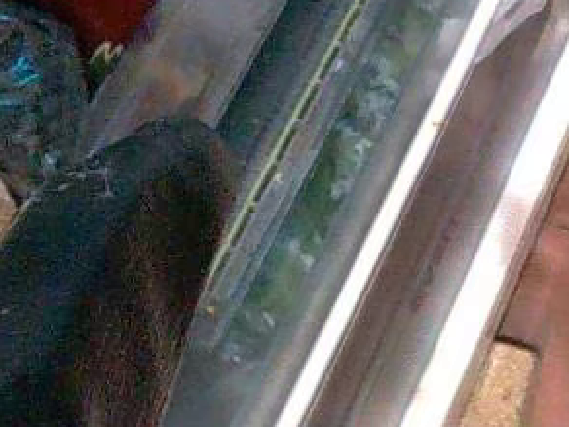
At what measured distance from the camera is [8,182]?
0.40 meters

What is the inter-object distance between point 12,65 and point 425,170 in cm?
23.5

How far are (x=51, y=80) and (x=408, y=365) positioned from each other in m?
0.41

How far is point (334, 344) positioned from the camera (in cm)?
46.8

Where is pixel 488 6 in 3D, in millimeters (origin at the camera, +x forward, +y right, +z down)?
(483, 128, -131)

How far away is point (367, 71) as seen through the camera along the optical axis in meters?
0.51

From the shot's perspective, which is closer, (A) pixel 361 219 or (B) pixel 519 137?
(A) pixel 361 219

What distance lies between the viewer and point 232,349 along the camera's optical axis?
1.597 feet

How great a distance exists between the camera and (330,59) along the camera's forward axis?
51.9 centimetres

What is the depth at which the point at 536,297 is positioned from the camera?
79.1cm

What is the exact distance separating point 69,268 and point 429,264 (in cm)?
56.3

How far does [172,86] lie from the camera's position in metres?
0.47

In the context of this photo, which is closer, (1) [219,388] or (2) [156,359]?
(2) [156,359]

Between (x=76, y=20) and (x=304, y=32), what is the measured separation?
0.542 feet

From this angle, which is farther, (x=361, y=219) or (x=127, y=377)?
(x=361, y=219)

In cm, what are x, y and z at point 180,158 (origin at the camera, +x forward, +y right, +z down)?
(8.8, -1.1, -0.6)

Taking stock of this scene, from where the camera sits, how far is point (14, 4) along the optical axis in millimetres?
393

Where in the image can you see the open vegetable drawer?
(380, 139)
